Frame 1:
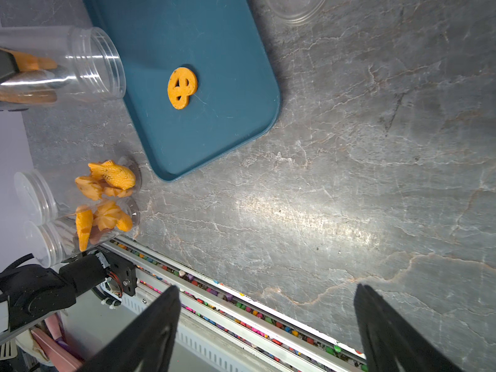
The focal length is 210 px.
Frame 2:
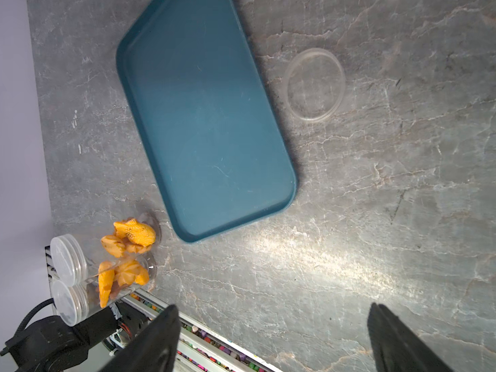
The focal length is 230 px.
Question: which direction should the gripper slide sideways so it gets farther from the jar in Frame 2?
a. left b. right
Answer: b.

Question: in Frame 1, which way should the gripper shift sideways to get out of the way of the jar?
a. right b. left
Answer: a.

